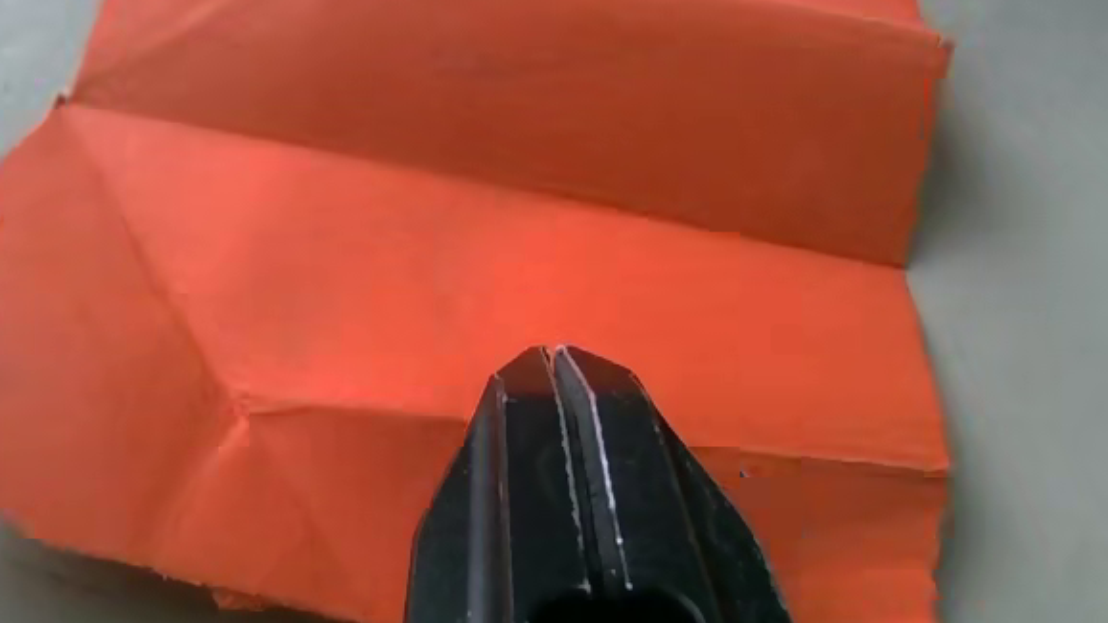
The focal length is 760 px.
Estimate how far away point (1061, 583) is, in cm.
10.1
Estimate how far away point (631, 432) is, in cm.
6.9
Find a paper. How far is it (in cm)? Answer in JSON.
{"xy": [407, 123], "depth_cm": 12.1}
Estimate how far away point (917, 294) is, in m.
0.127
